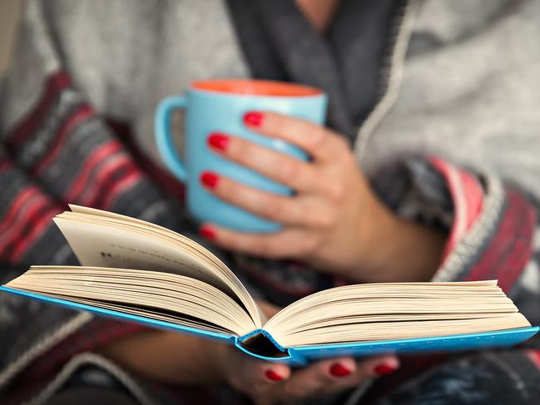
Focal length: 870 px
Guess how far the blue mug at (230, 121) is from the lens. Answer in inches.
Depth: 22.4 in.
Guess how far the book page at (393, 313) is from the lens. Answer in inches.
Depth: 16.6 in.
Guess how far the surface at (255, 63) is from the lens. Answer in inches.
Depth: 27.9 in.
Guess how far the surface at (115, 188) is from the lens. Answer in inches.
Depth: 26.3 in.
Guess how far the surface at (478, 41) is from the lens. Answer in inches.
Depth: 27.8 in.
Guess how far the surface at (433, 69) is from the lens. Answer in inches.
Depth: 28.0 in.
